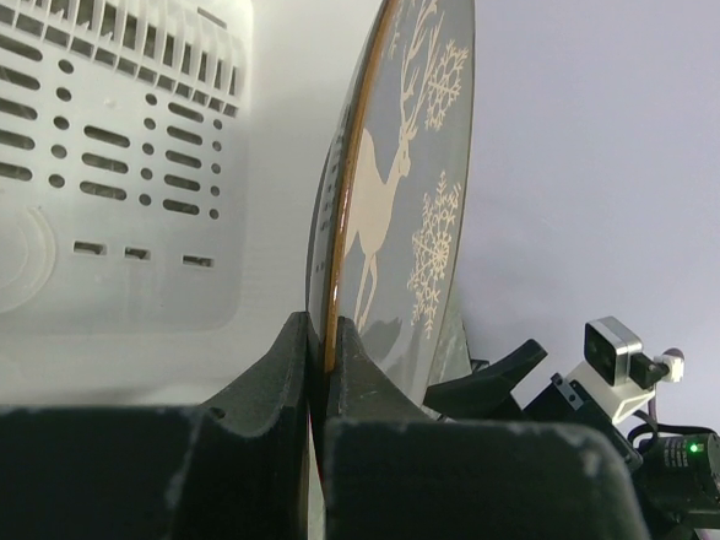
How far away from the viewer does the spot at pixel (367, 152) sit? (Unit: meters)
around 0.151 m
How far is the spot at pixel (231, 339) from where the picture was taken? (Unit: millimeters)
around 382 mm
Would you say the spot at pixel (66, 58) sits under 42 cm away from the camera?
yep
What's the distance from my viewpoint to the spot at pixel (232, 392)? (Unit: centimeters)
around 8.5 cm
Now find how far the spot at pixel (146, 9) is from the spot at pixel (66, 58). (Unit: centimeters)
around 7.3 cm
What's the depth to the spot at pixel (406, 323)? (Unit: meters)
around 0.233 m
